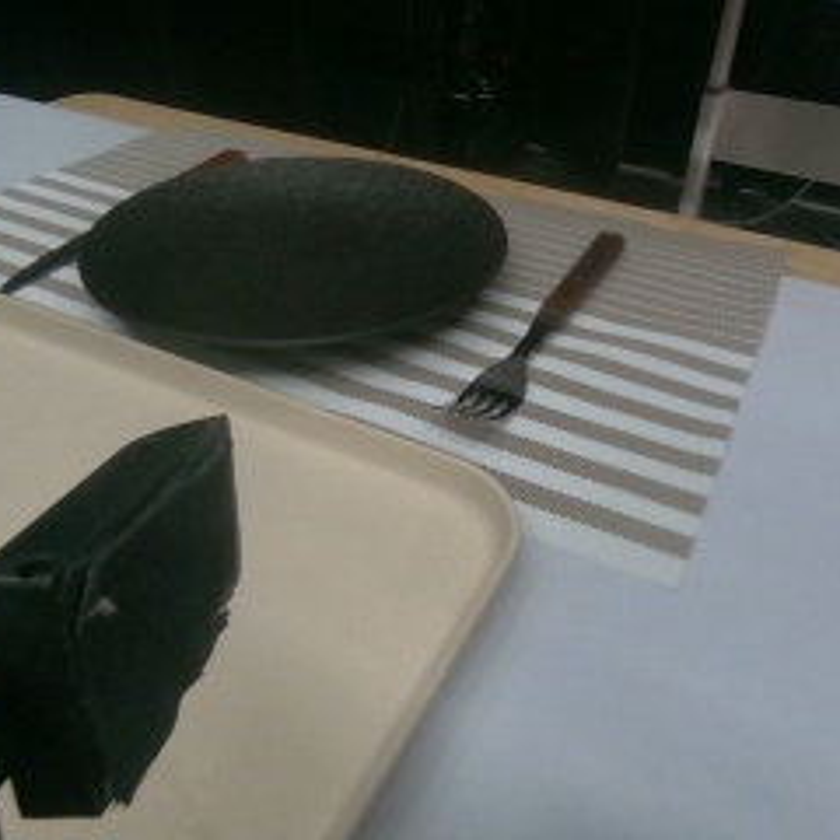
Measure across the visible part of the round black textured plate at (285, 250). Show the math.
True size ~ 20.3 cm
Edge pixels: (82, 252), (502, 252)
Size in the image = 502 - 82 = 420 px
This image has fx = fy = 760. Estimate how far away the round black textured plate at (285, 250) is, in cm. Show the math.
Depth = focal length * true size / size in the image = 760 * 20.3 / 420 = 36.7 cm
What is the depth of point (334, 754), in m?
0.194
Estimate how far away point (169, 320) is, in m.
0.325
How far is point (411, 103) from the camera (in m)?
1.592
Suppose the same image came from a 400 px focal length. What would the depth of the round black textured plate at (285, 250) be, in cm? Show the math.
Depth = focal length * true size / size in the image = 400 * 20.3 / 420 = 19.3 cm
